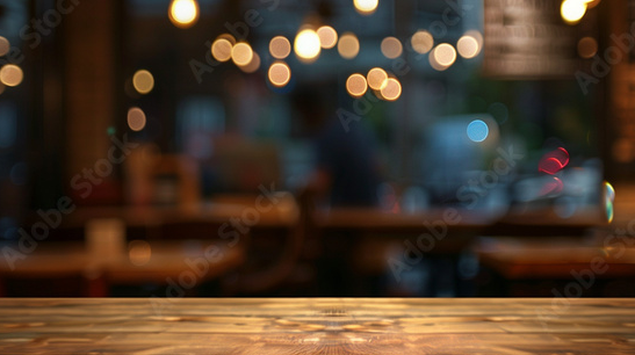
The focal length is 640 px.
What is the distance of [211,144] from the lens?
711 cm

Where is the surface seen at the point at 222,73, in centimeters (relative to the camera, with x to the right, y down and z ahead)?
(-156, -170, 1046)

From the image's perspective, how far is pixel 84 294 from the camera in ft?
7.23

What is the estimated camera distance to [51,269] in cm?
219

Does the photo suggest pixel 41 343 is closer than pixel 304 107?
Yes

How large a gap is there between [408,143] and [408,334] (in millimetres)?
8882

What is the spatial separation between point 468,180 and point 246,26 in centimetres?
382

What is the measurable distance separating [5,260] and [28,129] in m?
3.61

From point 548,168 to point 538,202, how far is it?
650 cm

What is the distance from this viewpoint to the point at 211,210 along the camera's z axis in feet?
13.8

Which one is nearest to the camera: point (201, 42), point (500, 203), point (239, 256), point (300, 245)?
point (239, 256)

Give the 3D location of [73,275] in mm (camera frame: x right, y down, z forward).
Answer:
(-840, 339, 2196)

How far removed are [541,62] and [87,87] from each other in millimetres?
3888

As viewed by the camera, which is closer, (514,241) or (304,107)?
(514,241)

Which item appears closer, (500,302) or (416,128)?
(500,302)

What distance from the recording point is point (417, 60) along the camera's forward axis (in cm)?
1008

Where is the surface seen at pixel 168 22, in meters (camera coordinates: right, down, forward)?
(-2.31, -2.40, 9.92)

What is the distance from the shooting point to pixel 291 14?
1000 cm

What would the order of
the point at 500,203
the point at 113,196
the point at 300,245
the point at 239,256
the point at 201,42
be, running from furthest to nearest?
the point at 201,42 > the point at 500,203 > the point at 113,196 > the point at 300,245 > the point at 239,256

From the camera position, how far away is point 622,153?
528 cm

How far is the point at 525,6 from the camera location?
498 centimetres

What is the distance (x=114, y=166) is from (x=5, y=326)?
4.82m

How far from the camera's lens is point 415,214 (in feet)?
13.0
